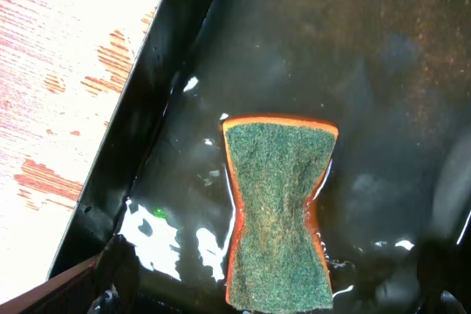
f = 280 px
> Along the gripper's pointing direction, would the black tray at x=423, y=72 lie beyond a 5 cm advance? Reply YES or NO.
YES.
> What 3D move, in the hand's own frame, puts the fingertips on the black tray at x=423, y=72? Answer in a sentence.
Measured from the fingertips in the gripper's frame, the black tray at x=423, y=72 lies 3.1 in to the right, 1.8 in up and 3.4 in forward.
